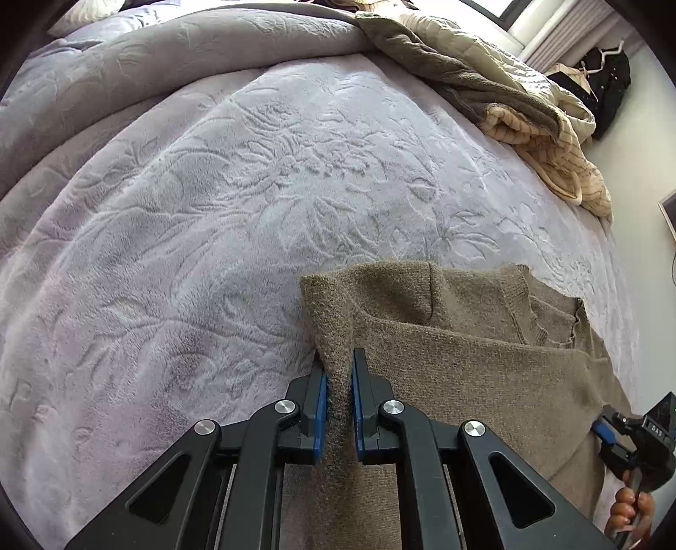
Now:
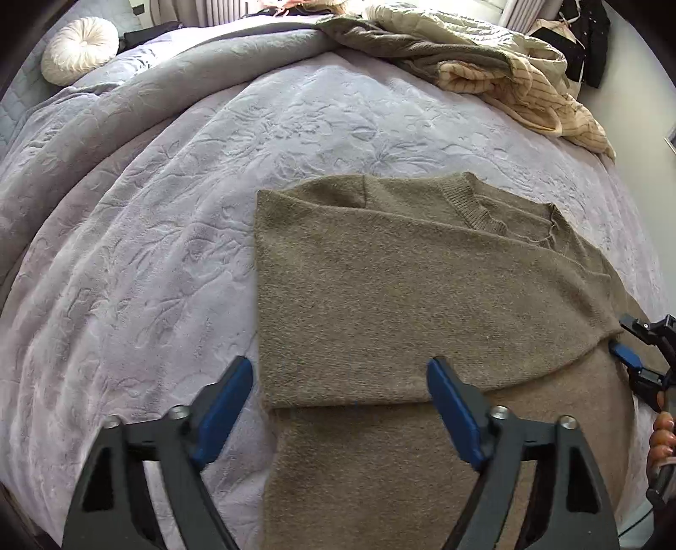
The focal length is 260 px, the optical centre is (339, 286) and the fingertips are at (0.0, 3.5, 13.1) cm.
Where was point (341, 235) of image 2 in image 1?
[404, 370]
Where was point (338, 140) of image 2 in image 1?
[395, 195]
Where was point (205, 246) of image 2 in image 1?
[199, 364]
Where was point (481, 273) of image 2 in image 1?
[523, 395]
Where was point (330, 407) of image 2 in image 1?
out of view
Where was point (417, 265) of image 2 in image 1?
[477, 400]
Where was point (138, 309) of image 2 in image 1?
[107, 449]
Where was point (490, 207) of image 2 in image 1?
[537, 310]
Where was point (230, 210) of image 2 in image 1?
[237, 303]
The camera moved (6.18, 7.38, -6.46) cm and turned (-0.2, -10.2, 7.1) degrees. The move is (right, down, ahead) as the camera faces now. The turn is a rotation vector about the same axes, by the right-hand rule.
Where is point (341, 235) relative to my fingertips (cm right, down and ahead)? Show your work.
Same point in image 1: (404, 370)
Lens distortion: small
Corrected for the turn = (404, 370) rotated by (0.2, 10.2, -7.1) degrees = (467, 362)
Disparity in y = 362 − 235 = 127 px
Pixels from centre = 362 − 286 = 76 px
Depth = (focal length × move down − pixels from centre × move ahead) / disparity = (260 × 7.38 − 76 × (-6.46)) / 127 = (1918.8 − (-490.96)) / 127 = 2409.76 / 127 = 19.0 cm
Right of the camera = (x − centre x) × depth / focal length = (341 − 339) × 19.0 / 260 = 0.1 cm
Down from the camera = (y − centre y) × depth / focal length = (235 − 286) × 19.0 / 260 = -3.7 cm
From the fingertips = (right, down, depth) − fingertips = (0.1, -3.7, 19.0) − (0.0, 3.5, 13.1) = (0.1, -7.2, 5.9) cm
Is that point where the fingertips would close? no
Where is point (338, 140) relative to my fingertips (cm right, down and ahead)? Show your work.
Same point in image 1: (395, 195)
Lens distortion: noticeable, but triangulation still works here
Corrected for the turn = (395, 195) rotated by (0.2, 10.2, -7.1) degrees = (433, 180)
Disparity in x = 433 − 338 = 95 px
Pixels from centre = 433 − 339 = 94 px
Depth = (focal length × move right − pixels from centre × move ahead) / disparity = (260 × 6.18 − 94 × (-6.46)) / 95 = (1606.8 − (-607.24)) / 95 = 2214.04 / 95 = 23.3 cm
Right of the camera ≈ -0.1 cm
Down from the camera ≈ -14.7 cm
From the fingertips = (right, down, depth) − fingertips = (-0.1, -14.7, 23.3) − (0.0, 3.5, 13.1) = (-0.1, -18.2, 10.2) cm
Is that point where the fingertips would close? no
